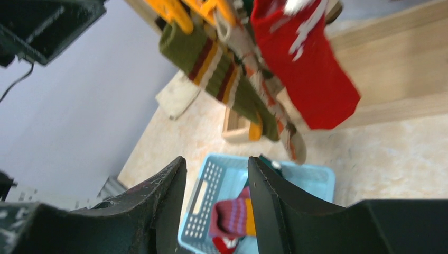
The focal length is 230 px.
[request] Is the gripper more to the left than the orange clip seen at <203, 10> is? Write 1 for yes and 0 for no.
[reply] 0
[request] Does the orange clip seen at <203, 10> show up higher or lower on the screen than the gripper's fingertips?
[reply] In the frame, the orange clip seen at <203, 10> appears higher than the gripper's fingertips.
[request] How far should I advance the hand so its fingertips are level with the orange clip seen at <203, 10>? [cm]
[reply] 10.4 cm ahead.
